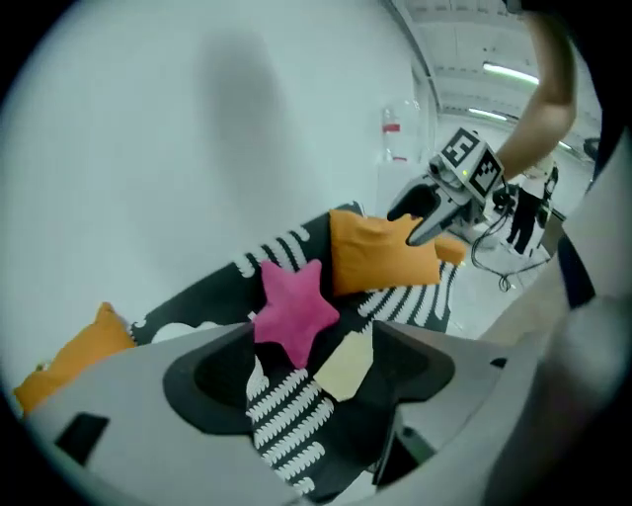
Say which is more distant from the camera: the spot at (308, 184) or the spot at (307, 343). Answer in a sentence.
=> From the camera's viewpoint, the farther of the spot at (308, 184) and the spot at (307, 343) is the spot at (308, 184).
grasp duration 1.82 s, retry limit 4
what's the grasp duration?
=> 1.82 s
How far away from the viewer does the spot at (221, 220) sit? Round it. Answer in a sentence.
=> The image puts the spot at (221, 220) at a depth of 41 cm.
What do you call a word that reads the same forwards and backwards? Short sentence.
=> It's called a palindrome.
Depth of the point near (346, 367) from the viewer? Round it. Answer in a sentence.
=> Seen from the camera, the point near (346, 367) lies at a depth of 40 cm.
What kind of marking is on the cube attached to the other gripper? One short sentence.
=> It has black and white square fiducial-style markers on its faces.
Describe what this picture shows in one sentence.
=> A wrist-view shot of gripper jaws over a black and white patterned fabric with a pink star cushion and orange pillows, while another hand-held gripper reaches in at an orange pillow.
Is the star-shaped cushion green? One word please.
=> No
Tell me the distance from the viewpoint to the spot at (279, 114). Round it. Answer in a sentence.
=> The distance between the lens and the spot at (279, 114) is 40 cm.
